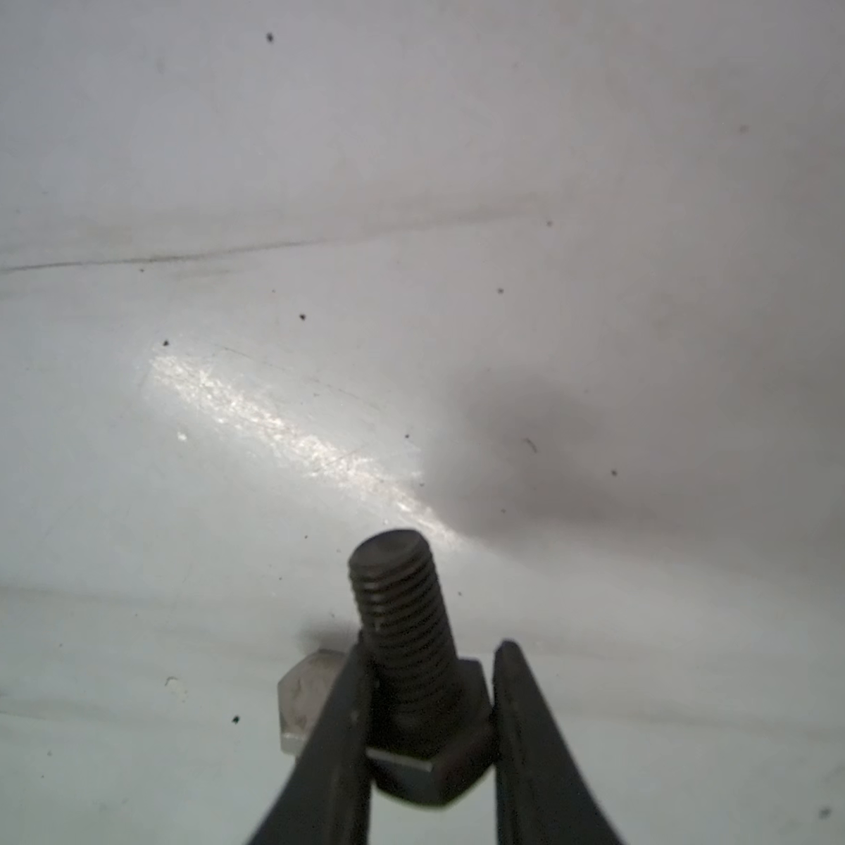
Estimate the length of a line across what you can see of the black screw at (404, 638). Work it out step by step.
Real size: about 1.5 cm
Endpoints: (366, 648), (450, 627)
Size in pixels = sqrt((450 - 366)^2 + (648 - 627)^2) = 87 px
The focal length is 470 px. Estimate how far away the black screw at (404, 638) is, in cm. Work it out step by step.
Distance from the camera = focal length * real size / size in pixels = 470 * 1.5 / 87 = 8.1 cm
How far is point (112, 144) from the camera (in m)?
0.10
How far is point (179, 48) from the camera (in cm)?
9.7
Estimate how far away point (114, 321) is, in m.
0.12
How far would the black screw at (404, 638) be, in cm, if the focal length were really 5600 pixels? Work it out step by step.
Distance from the camera = focal length * real size / size in pixels = 5600 * 1.5 / 87 = 96.6 cm
